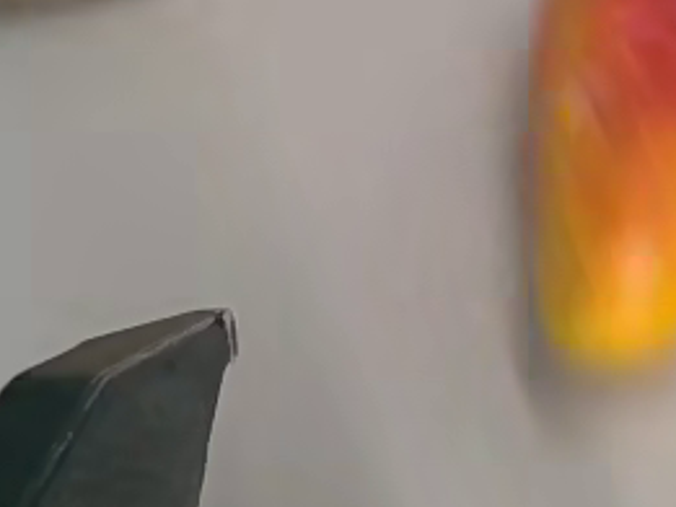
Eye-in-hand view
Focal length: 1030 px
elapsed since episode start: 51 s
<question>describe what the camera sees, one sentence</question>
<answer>A dark gripper finger pokes in at the lower left over a plain light grey surface, with a blurry red, orange and yellow rounded object at the right edge.</answer>
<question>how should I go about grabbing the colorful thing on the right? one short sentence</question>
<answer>Move the camera right to get it fully in view, then close gently around its sides.</answer>
<question>How far away from the viewer does the point at (630, 140) sit?</question>
<answer>20.7 centimeters</answer>
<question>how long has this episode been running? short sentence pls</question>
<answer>It's been running for 51 s.</answer>
<question>Give me the range from the camera to the point at (255, 234).</question>
<answer>27.1 centimeters</answer>
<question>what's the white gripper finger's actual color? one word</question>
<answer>Black</answer>
